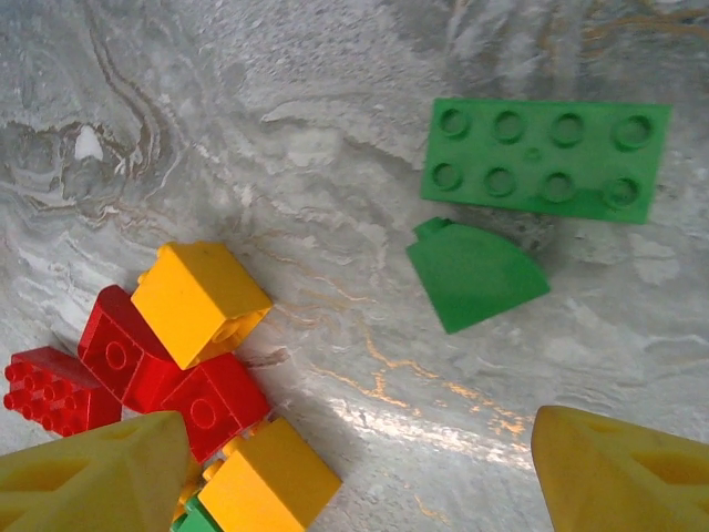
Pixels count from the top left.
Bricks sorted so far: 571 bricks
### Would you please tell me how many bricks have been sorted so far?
So far, 571 bricks have been sorted.

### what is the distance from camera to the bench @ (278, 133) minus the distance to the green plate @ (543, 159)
~0.056 metres

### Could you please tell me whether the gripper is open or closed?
It is open.

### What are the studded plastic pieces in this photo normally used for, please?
Building toy structures

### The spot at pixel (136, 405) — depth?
~0.196 metres

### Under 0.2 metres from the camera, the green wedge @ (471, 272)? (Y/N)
Y

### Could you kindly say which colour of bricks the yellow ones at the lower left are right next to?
Mainly the red bricks

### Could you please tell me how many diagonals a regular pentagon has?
A regular pentagon has five diagonals.

